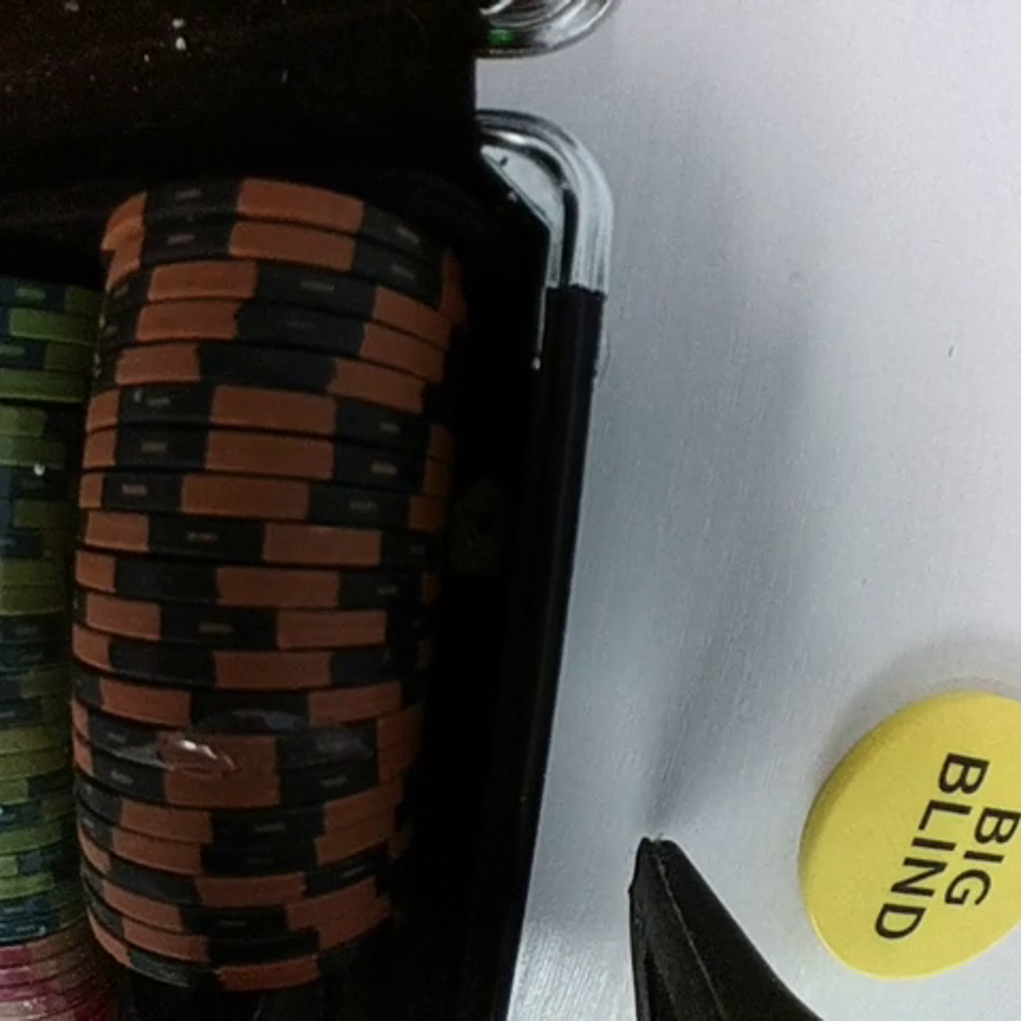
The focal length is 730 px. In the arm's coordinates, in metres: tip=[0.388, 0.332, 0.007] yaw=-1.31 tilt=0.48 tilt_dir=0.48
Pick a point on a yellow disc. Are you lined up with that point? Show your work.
Yellow disc: at (939, 828)
Where the gripper would land: (492, 859)
Offset right in the image: about 0.069 m
Offset up in the image: about 0.003 m
Image right, in the arm's axes = (cos(yaw), sin(yaw)) = (cos(-1.31), sin(-1.31)) = (0.258, -0.966)
Image up, in the arm's axes = (-sin(yaw), cos(yaw)) = (0.966, 0.258)
Move = offset right * image right + offset up * image up = 0.069 * (0.258, -0.966) + 0.003 * (0.966, 0.258) = (0.021, -0.066) m
Target = tip + move = (0.388, 0.332) + (0.021, -0.066) = (0.409, 0.266) m
Distance to move = sqrt(0.021^2 + (-0.066)^2) = 0.069 m
Lined up (within 0.02 m)? 0.069 >= 0.02, so no
